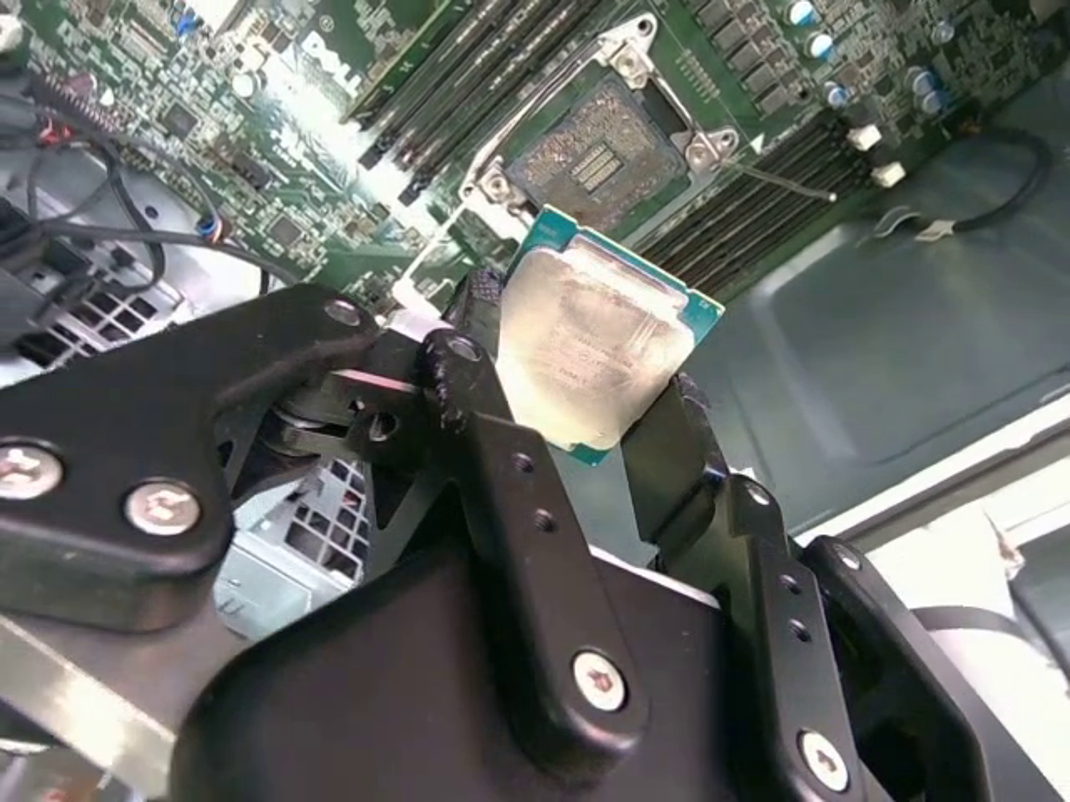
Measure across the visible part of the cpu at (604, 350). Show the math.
Actual size: about 4.4 cm
Edge pixels: (508, 272), (658, 395)
Size in the image = sqrt((658 - 508)^2 + (395 - 272)^2) = 194 px
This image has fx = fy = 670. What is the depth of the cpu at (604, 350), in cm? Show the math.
Distance = focal length * actual size / size in the image = 670 * 4.4 / 194 = 15.2 cm
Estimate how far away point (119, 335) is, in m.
0.302
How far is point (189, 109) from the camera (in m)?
0.268
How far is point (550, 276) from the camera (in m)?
0.135
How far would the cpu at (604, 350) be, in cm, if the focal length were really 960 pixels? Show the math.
Distance = focal length * actual size / size in the image = 960 * 4.4 / 194 = 21.8 cm
